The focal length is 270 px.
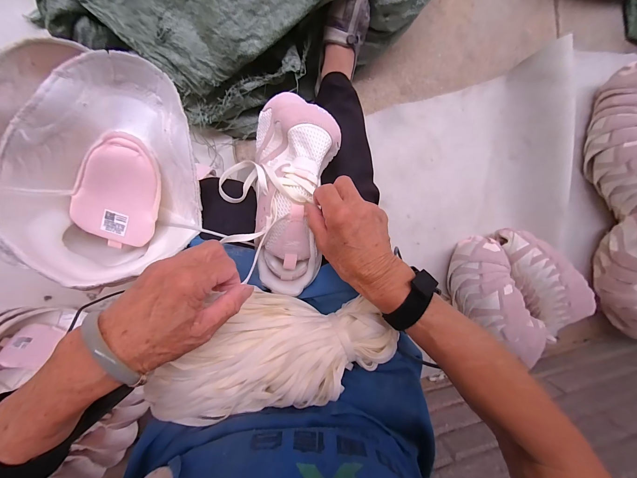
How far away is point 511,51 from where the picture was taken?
0.764m

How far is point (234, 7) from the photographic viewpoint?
0.466 meters

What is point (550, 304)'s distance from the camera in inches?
26.91

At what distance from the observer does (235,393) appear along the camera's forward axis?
0.283m

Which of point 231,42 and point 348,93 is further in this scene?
point 348,93

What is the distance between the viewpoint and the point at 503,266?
2.161 feet

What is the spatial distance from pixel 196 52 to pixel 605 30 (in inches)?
46.71

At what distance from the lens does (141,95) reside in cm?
27.0

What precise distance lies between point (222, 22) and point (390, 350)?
584 millimetres

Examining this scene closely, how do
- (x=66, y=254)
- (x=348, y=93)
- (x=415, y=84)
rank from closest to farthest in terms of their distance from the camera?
1. (x=66, y=254)
2. (x=348, y=93)
3. (x=415, y=84)

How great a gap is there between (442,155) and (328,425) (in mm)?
707

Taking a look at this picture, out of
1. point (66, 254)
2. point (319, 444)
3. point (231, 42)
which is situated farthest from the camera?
point (231, 42)

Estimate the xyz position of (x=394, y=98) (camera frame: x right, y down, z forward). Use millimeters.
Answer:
(200, -371, 714)

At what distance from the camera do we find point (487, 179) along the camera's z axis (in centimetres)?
76.8

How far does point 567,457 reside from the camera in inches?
8.21

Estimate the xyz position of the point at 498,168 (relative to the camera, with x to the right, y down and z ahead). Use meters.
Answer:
(0.511, -0.200, 0.767)

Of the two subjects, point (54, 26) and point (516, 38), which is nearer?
point (54, 26)

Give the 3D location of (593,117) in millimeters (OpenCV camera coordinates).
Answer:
(791, -348, 778)

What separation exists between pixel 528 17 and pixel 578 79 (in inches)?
9.90

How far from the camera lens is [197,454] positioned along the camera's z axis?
0.260 metres

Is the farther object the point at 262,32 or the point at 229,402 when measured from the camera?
the point at 262,32

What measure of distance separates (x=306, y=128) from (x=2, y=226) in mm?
307

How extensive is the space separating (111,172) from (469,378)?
1.356 ft
